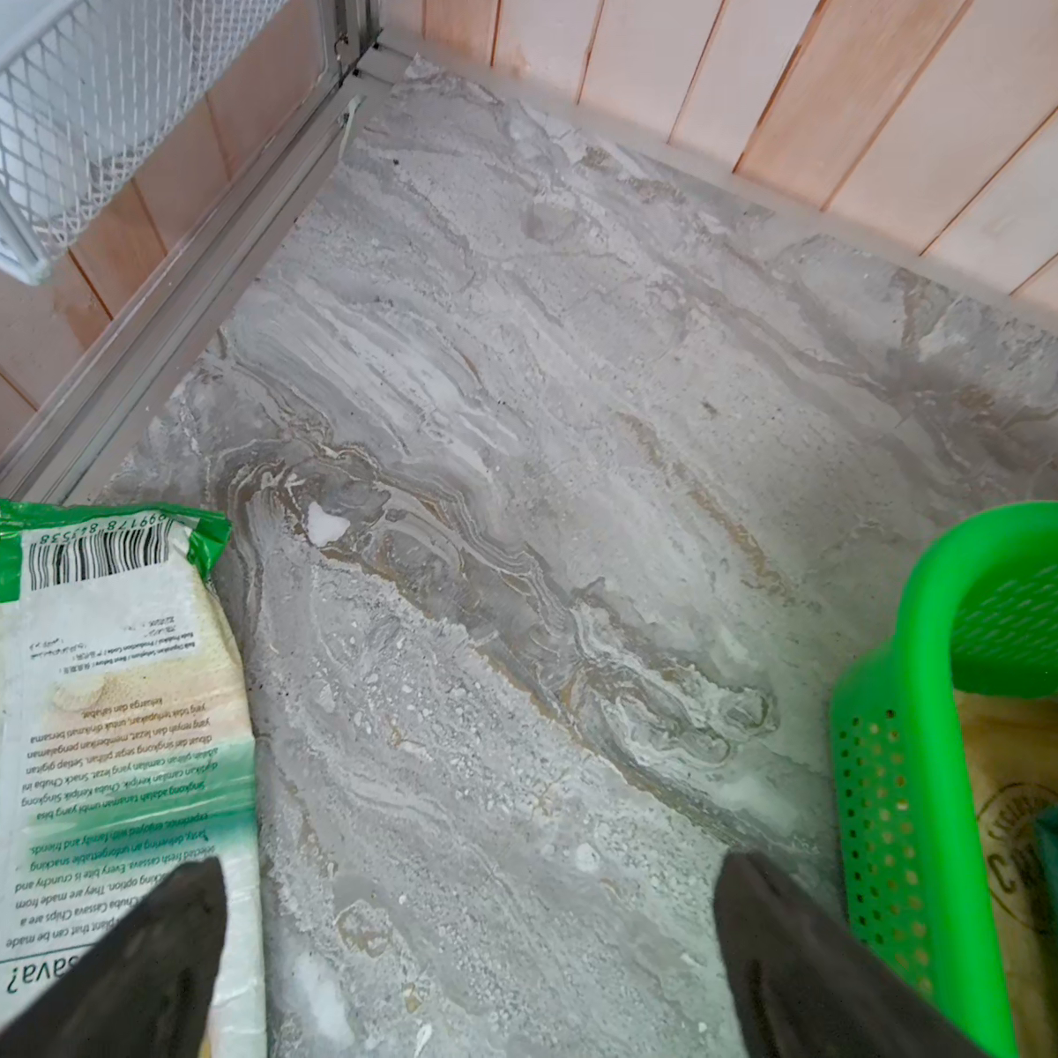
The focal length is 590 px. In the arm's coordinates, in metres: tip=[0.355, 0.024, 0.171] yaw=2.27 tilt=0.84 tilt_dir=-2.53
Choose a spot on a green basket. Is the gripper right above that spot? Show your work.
Green basket: at (1053, 597)
Spot straight below the gripper: (432, 822)
Gap right in the picture ≈ 0.232 m
Gap up in the picture ≈ 0.075 m
Picture right, in the arm's axes = (cos(yaw), sin(yaw)) = (cos(2.27), sin(2.27)) = (-0.644, 0.765)
Picture up, in the arm's axes = (-sin(yaw), cos(yaw)) = (-0.765, -0.644)
Move = gap right × picture right + gap up × picture up = 0.232 × (-0.644, 0.765) + 0.075 × (-0.765, -0.644) = (-0.207, 0.129) m
New position = tip + move = (0.355, 0.024) + (-0.207, 0.129) = (0.148, 0.153) m
Length of the move = √((-0.207)² + 0.129²) = 0.244 m
Lined up (within 0.02 m)? 0.244 ≥ 0.02, so no
